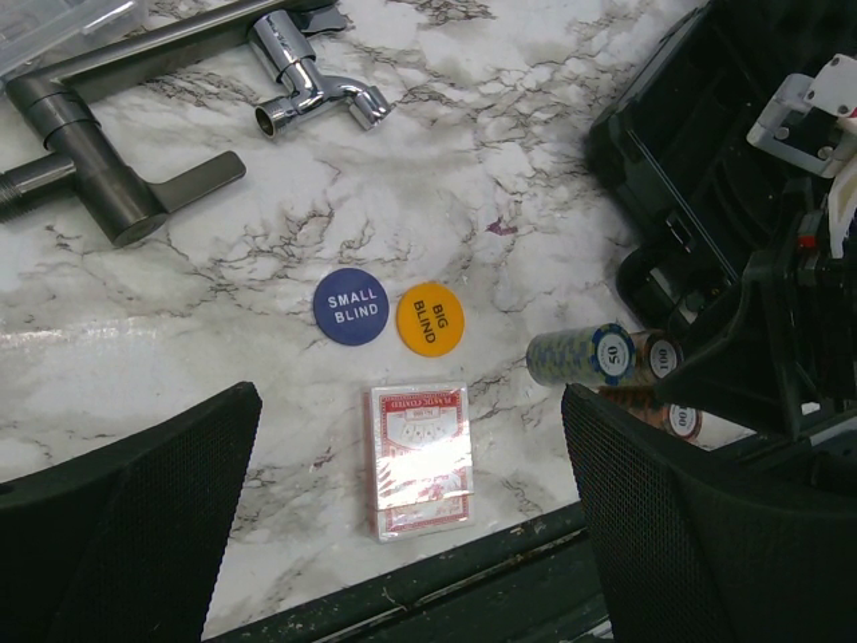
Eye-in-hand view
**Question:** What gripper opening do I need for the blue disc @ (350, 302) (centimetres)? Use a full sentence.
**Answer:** The physical width of the blue disc @ (350, 302) comes out to 4.7 centimetres.

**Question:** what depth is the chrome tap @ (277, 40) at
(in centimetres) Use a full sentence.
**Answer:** The depth of the chrome tap @ (277, 40) is 29.7 centimetres.

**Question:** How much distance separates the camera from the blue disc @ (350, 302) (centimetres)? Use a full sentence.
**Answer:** In camera coordinates, the blue disc @ (350, 302) has a depth of 32.3 centimetres.

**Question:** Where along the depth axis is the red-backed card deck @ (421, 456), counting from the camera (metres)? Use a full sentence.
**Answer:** Along the camera's viewing axis, the red-backed card deck @ (421, 456) is 0.316 metres out.

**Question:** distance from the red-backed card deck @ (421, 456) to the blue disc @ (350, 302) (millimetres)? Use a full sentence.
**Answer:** A straight line from the red-backed card deck @ (421, 456) to the blue disc @ (350, 302) would be 103 millimetres long.

